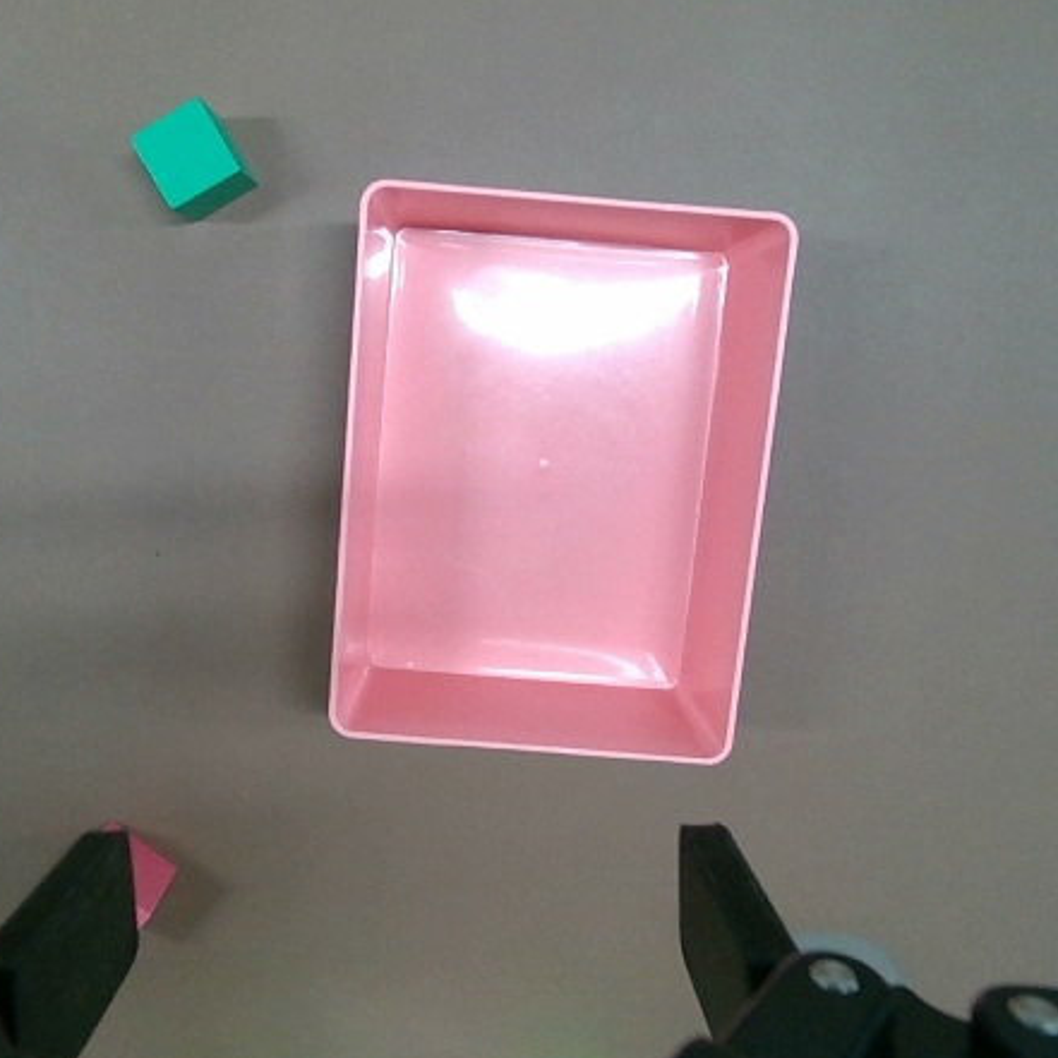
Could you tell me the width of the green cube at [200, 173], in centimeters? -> 5.1 cm
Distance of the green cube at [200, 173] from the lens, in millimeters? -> 559 mm
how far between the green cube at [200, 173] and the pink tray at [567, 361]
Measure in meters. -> 0.259 m
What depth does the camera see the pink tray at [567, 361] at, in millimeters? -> 622 mm
